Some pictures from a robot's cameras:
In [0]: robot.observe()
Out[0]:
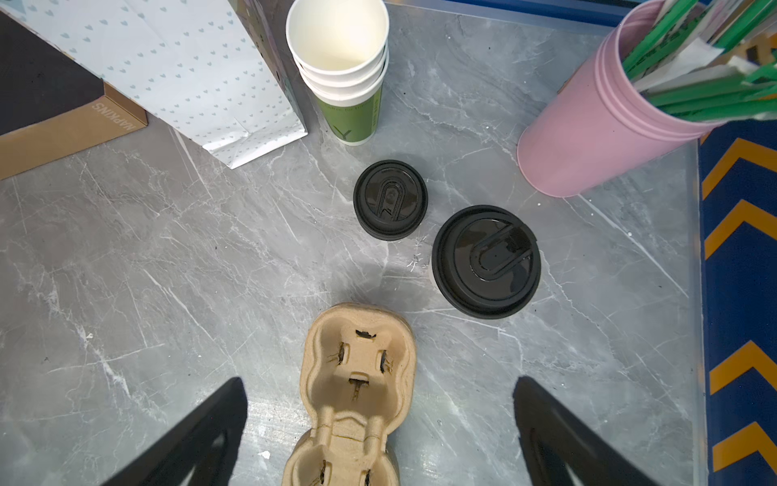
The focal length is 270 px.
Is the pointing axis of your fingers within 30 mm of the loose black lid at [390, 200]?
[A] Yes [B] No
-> [A]
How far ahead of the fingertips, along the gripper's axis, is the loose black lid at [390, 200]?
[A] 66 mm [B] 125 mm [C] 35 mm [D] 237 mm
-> [D]
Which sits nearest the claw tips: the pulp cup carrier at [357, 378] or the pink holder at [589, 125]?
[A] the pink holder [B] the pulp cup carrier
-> [B]
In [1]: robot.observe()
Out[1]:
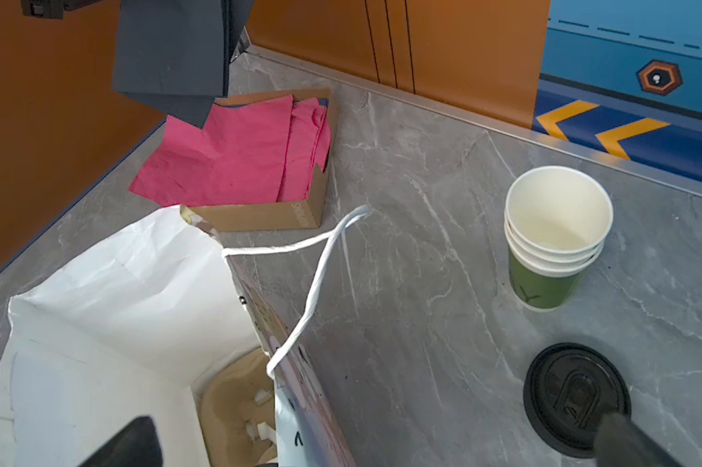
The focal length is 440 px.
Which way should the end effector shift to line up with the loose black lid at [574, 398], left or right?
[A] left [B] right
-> [B]
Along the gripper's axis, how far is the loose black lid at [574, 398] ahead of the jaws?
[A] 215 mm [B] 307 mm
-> [A]
